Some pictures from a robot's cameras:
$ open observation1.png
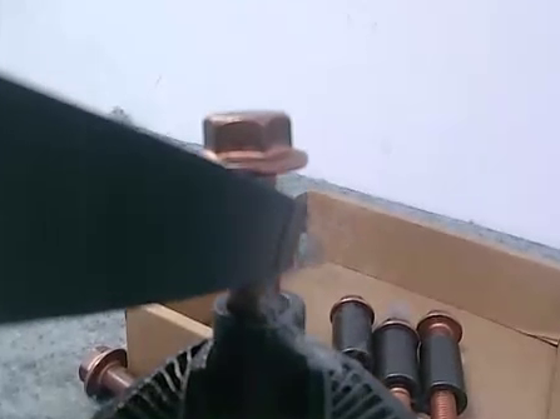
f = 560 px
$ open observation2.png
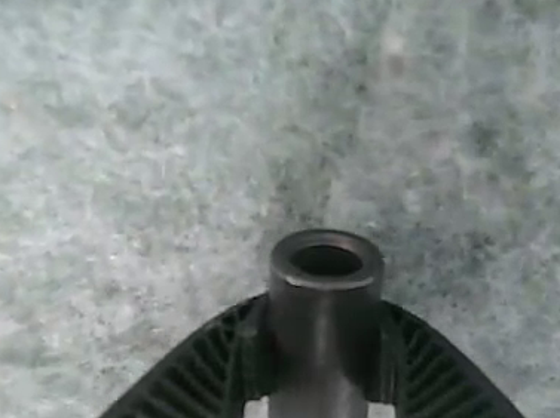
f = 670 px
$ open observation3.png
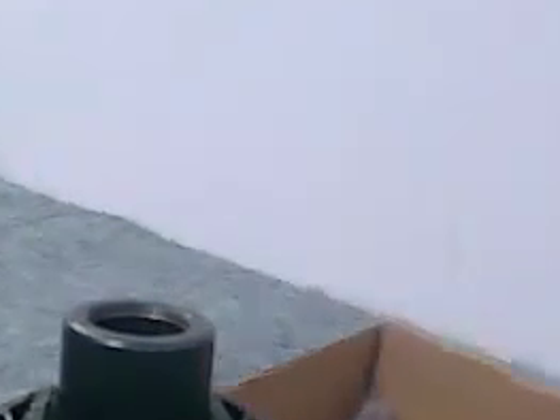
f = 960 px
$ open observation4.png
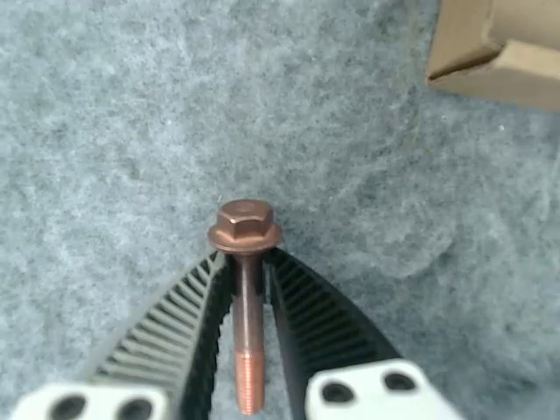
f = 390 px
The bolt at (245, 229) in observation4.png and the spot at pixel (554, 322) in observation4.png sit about one hundred fourteen millimetres from each other.
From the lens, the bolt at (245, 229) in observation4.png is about one hundred seven millimetres away.
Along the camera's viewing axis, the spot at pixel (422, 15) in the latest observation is one hundred thirty millimetres out.
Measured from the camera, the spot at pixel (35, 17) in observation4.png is one hundred thirty-three millimetres away.
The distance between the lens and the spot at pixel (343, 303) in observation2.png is one hundred six millimetres.
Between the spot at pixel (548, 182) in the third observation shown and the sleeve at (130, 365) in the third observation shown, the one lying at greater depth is the spot at pixel (548, 182) in the third observation shown.
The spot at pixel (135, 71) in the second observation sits one hundred twenty-three millimetres from the camera.
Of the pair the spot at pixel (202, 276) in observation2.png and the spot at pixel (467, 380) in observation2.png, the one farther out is the spot at pixel (202, 276) in observation2.png.
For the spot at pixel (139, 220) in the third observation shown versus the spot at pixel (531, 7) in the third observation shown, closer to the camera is the spot at pixel (531, 7) in the third observation shown.
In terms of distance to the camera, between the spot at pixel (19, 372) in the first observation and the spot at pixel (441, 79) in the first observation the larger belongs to the spot at pixel (441, 79) in the first observation.
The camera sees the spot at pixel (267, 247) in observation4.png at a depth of one hundred eight millimetres.
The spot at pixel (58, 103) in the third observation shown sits five hundred four millimetres from the camera.
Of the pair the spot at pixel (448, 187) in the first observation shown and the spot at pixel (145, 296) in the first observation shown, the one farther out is the spot at pixel (448, 187) in the first observation shown.
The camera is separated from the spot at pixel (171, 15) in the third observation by four hundred sixty-seven millimetres.
